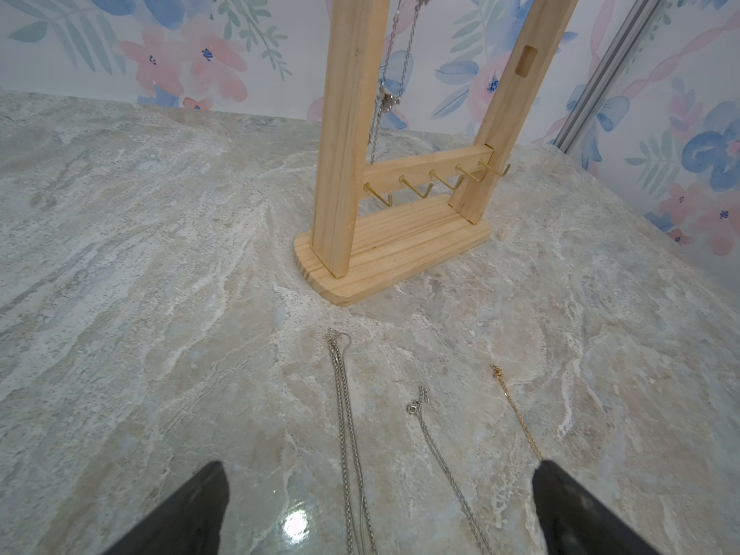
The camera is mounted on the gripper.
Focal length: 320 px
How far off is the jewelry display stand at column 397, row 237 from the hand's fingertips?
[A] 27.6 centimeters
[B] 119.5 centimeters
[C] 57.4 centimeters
A
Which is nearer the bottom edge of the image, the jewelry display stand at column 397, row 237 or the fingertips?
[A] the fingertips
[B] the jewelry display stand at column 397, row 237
A
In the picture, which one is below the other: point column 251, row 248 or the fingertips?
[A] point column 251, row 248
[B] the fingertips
B
